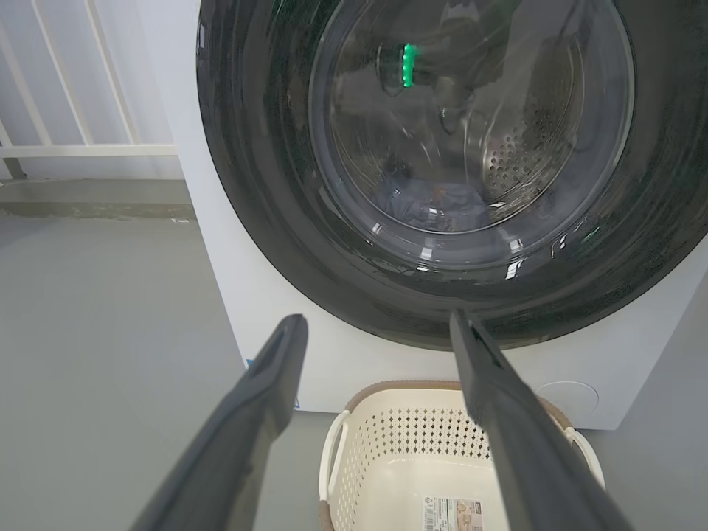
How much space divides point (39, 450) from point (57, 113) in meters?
0.989

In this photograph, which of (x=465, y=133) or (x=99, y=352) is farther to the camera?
(x=99, y=352)

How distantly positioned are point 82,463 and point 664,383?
36.59 inches

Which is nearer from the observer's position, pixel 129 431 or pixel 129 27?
pixel 129 431

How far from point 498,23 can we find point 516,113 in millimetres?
78

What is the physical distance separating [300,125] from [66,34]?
1.062 m

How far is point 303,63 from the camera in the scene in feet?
1.012

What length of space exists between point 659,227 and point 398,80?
0.877 ft

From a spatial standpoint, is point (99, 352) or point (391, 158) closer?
point (391, 158)

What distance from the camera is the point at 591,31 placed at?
25.6 centimetres

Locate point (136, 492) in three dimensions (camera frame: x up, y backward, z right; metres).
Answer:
(-0.302, -0.500, -0.288)

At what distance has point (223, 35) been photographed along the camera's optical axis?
0.277m

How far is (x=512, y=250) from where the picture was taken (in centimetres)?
37.0

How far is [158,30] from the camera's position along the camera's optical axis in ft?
1.023

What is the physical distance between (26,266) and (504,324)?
1.166m

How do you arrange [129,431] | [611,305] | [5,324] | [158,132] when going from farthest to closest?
[158,132] > [5,324] > [129,431] > [611,305]

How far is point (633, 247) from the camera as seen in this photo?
302 millimetres

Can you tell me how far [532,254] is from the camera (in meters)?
0.353

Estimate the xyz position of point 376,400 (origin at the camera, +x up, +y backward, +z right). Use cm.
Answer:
(-17.8, -47.5, 3.0)

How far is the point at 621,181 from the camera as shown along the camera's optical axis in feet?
0.959

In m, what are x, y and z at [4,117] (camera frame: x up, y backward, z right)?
(0.453, -1.135, -1.067)

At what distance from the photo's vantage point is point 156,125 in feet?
3.489

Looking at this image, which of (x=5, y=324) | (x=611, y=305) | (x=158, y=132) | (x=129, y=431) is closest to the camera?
(x=611, y=305)
